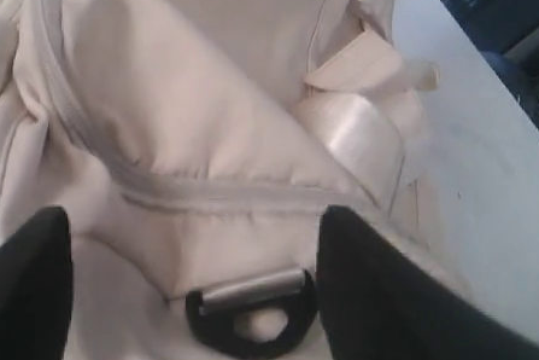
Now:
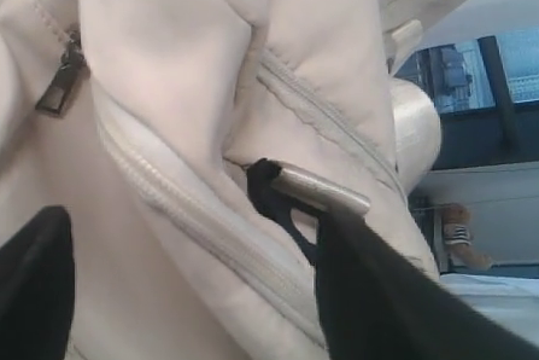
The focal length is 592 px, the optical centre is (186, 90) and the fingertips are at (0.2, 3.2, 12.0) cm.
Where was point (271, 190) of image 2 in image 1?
[204, 316]
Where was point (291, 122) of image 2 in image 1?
[219, 226]
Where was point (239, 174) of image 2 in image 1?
[181, 310]
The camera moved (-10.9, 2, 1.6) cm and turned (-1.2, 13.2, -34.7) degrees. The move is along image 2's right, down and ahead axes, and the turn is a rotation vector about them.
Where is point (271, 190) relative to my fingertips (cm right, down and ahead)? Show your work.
Same point in image 1: (204, 316)
Lens distortion: small
Without the rotation = (204, 316) rotated by (1.2, -13.2, 34.7) degrees = (-60, 240)
Shift in x = -60 − 271 = -331 px
Pixels from centre = -60 − 186 = -246 px
Depth = (focal length × move right − pixels from centre × move ahead) ÷ shift = (592 × (-10.9) − (-246) × 1.6) ÷ (-331) = (-6452.8 − (-393.6)) ÷ (-331) = -6059.2 ÷ (-331) = 18.3 cm
Right of the camera = (x − centre x) × depth ÷ focal length = (271 − 186) × 18.3 ÷ 592 = 2.6 cm
Down from the camera = (y − centre y) × depth ÷ focal length = (190 − 90) × 18.3 ÷ 592 = 3.1 cm
From the fingertips = (right, down, depth) − fingertips = (2.6, 3.1, 18.3) − (0.2, 3.2, 12.0) = (2.4, -0.1, 6.3) cm
Between the fingers? no
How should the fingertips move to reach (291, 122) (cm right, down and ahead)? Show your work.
Same point in image 1: (219, 226)
Lens distortion: small
Without the rotation = (219, 226) rotated by (1.2, -13.2, 34.7) degrees = (7, 171)
Shift in x = 7 − 291 = -284 px
Pixels from centre = 7 − 186 = -179 px
Depth = (focal length × move right − pixels from centre × move ahead) ÷ shift = (592 × (-10.9) − (-179) × 1.6) ÷ (-284) = (-6452.8 − (-286.4)) ÷ (-284) = -6166.4 ÷ (-284) = 21.7 cm
Right of the camera = (x − centre x) × depth ÷ focal length = (291 − 186) × 21.7 ÷ 592 = 3.8 cm
Down from the camera = (y − centre y) × depth ÷ focal length = (122 − 90) × 21.7 ÷ 592 = 1.2 cm
From the fingertips = (right, down, depth) − fingertips = (3.8, 1.2, 21.7) − (0.2, 3.2, 12.0) = (3.6, -2.0, 9.7) cm
Between the fingers? no
